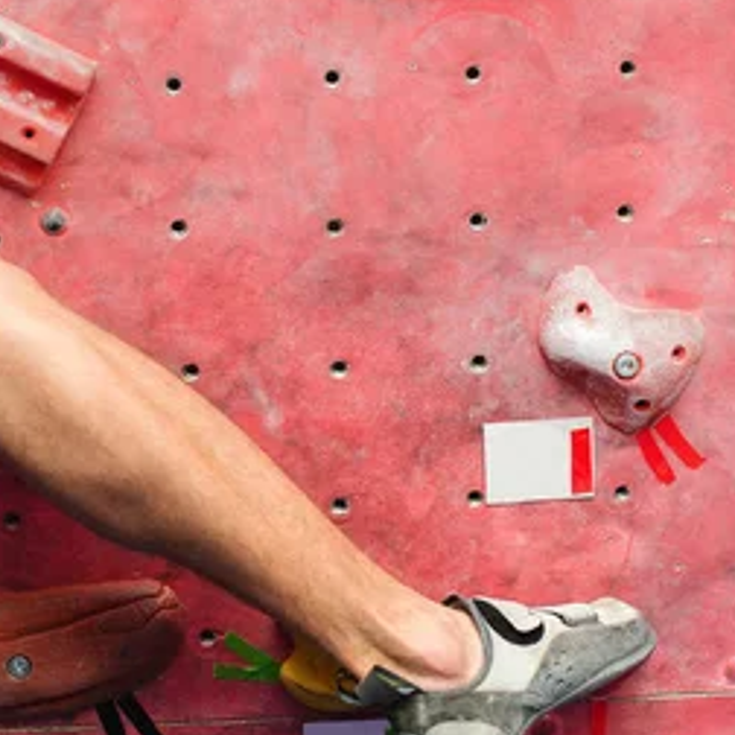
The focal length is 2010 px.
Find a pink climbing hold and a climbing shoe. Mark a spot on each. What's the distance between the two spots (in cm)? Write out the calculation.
Pink climbing hold: pixel (619, 348), depth ≈ 175.9 cm
Climbing shoe: pixel (506, 686), depth ≈ 170.9 cm
Offset across the image ≈ 30.8 cm
Depth offset = 175.9 − 170.9 = 5.0 cm
Total distance = √(offset across the image² + depth offset²) = √(30.8² + 5.0²) = 31.2 cm
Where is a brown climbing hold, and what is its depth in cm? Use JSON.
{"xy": [33, 648], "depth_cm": 179.6}
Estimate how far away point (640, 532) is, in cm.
182.6
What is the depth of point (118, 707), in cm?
184.8
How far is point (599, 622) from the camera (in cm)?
177.4
